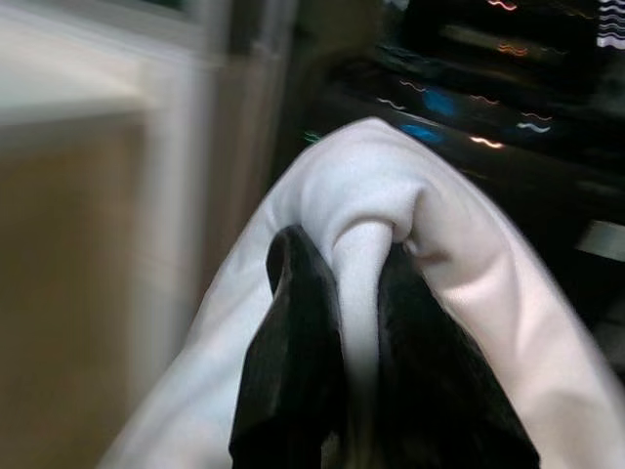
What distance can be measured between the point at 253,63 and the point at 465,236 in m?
0.52

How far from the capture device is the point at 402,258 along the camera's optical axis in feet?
0.24

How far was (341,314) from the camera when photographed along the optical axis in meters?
0.07

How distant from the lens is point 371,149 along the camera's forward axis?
3.46 inches

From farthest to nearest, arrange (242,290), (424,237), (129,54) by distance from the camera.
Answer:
(129,54) → (242,290) → (424,237)

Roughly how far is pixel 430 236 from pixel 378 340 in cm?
3.1

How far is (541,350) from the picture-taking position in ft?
0.34

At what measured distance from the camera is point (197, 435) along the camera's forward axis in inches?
3.42

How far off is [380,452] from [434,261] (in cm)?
4.6

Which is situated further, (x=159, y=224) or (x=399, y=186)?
(x=159, y=224)

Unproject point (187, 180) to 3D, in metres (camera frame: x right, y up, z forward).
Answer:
(-0.162, 0.060, 0.520)

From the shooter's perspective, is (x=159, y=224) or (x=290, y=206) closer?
(x=290, y=206)

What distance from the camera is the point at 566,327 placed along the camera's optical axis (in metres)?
0.11

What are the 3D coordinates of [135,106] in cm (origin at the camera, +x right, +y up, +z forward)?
(-20.2, 13.6, 45.3)

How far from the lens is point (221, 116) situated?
517mm

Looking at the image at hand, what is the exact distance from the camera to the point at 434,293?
66 mm

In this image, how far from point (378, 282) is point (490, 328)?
4.7 centimetres

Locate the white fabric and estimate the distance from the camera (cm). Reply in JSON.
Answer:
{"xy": [391, 205], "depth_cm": 7.5}
